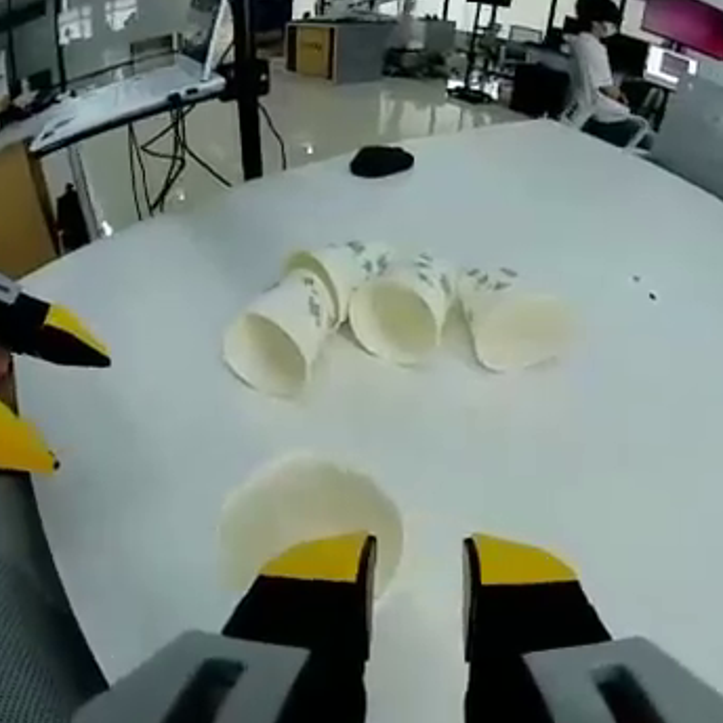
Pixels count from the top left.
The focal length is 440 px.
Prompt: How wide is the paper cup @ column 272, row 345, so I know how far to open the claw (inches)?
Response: 2.2

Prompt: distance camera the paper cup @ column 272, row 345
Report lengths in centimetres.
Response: 29.3

